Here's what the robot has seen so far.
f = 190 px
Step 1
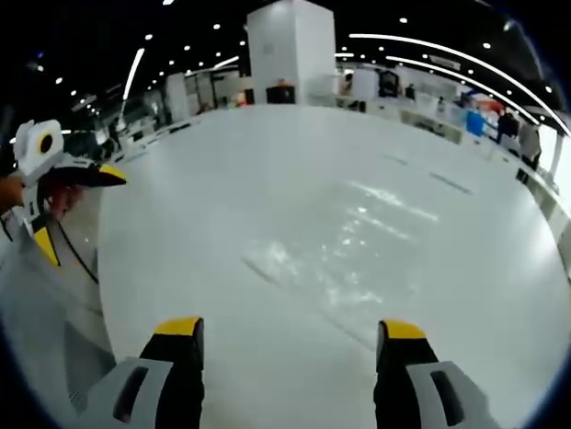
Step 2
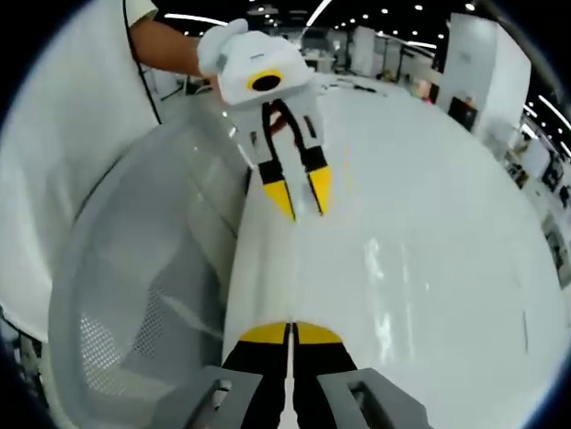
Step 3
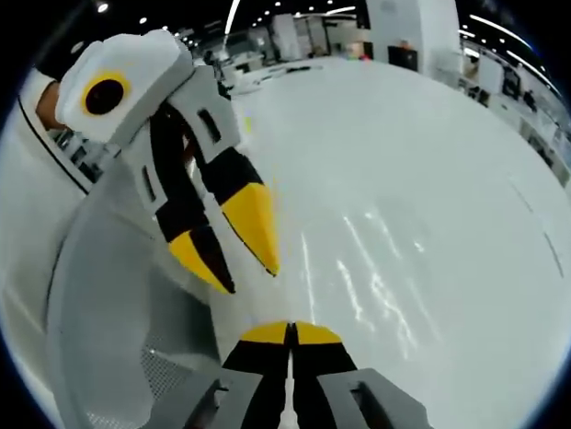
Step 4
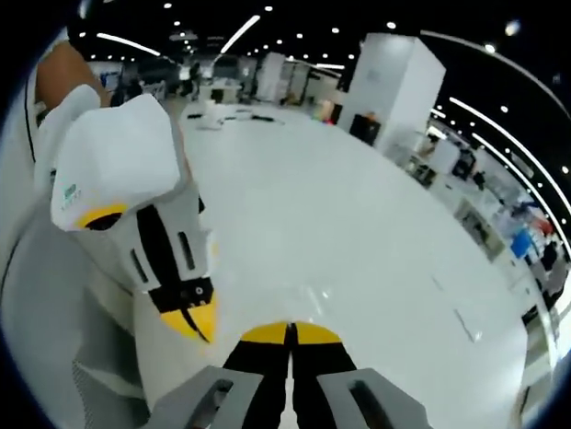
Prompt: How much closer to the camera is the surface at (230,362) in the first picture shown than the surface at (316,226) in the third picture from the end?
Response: 160 millimetres

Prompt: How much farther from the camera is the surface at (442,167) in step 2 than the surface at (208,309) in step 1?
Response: 241 millimetres

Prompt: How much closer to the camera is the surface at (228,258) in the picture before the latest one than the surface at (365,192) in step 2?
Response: 87 millimetres

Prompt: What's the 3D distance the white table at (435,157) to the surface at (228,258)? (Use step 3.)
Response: 387 millimetres

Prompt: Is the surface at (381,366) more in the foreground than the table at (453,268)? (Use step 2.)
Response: yes

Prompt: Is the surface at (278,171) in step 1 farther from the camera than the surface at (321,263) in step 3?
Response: yes

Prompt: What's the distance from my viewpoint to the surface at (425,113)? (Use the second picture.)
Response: 729 millimetres

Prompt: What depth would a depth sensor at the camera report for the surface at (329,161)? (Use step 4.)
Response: 708 millimetres

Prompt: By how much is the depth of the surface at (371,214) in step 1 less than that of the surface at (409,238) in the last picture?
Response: 201 millimetres

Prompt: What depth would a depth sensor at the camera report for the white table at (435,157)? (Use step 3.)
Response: 271 millimetres

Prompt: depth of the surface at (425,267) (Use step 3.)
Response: 166 millimetres

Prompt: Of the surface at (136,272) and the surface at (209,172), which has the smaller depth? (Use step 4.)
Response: the surface at (136,272)

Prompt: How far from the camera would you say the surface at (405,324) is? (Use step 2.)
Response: 177 millimetres

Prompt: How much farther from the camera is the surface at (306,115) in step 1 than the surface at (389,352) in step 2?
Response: 715 millimetres

